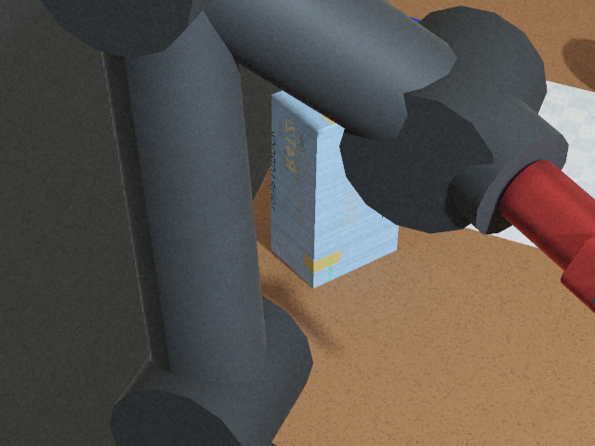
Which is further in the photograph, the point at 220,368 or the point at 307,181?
the point at 307,181

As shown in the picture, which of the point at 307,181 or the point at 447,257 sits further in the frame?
the point at 447,257

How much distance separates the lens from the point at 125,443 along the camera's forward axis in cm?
105.4

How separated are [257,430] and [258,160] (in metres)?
1.744

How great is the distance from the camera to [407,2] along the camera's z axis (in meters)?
1.747

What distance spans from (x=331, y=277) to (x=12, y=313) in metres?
1.163

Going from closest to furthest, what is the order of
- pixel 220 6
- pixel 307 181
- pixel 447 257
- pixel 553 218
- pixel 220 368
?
pixel 220 6 < pixel 553 218 < pixel 220 368 < pixel 307 181 < pixel 447 257

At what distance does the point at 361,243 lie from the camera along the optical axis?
1372mm

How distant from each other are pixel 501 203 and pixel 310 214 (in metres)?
0.386

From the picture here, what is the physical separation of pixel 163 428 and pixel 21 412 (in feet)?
4.212

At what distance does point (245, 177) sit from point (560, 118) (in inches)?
27.13

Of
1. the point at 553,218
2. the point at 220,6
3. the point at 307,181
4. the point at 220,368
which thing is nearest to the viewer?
the point at 220,6

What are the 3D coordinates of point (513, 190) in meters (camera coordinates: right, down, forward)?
(0.130, -0.019, 0.943)

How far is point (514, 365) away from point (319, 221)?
0.201 m

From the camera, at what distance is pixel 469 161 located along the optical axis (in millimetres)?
940

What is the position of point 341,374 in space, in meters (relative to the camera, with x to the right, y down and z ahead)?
(0.036, 0.124, 1.284)

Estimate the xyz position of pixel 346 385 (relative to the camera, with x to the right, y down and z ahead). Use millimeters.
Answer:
(40, 131, 1274)

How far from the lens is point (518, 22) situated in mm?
1716

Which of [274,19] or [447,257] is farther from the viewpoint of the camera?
[447,257]

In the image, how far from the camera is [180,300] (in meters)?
0.976

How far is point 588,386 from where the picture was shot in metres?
1.277

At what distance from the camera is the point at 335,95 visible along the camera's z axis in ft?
3.017

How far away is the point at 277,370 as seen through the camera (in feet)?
3.457
